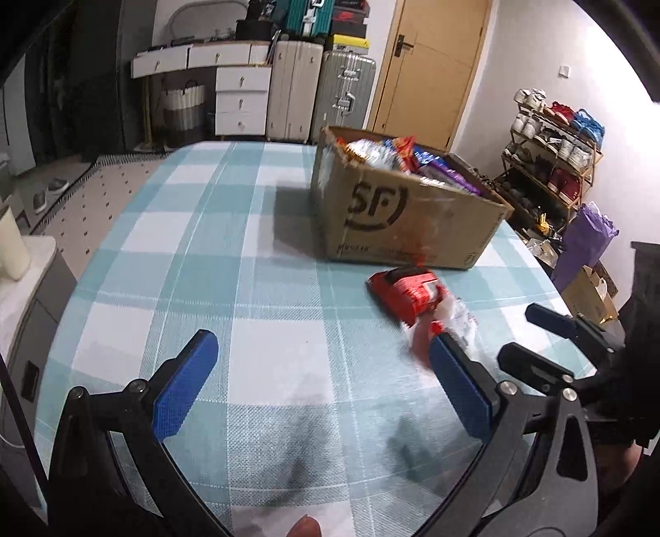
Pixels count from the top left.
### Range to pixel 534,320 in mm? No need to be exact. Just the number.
178

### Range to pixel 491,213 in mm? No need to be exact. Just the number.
226

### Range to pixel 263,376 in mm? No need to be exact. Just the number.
167

